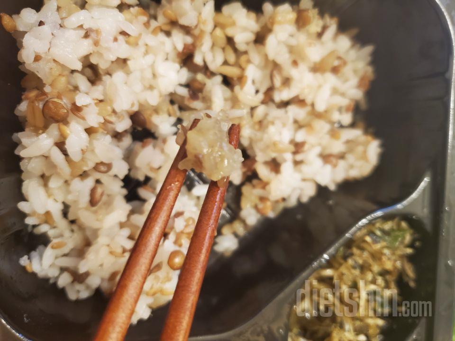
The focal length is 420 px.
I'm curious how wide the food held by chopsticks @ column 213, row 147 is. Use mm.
Around 22 mm.
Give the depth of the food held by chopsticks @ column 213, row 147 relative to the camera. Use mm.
Around 147 mm.
